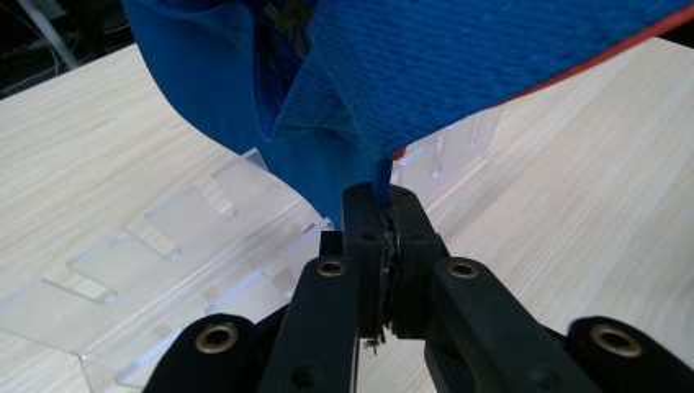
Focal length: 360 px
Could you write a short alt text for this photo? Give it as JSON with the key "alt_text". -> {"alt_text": "A black gripper pinches the edge of a blue fabric item above a table with a clear plastic slotted rack."}
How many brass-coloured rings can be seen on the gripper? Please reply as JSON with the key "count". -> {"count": 4}
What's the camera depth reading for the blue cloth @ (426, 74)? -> 2.7 inches
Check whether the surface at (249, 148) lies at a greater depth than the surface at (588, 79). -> Nope
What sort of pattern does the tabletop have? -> It has a pale, streaky wood-grain pattern.
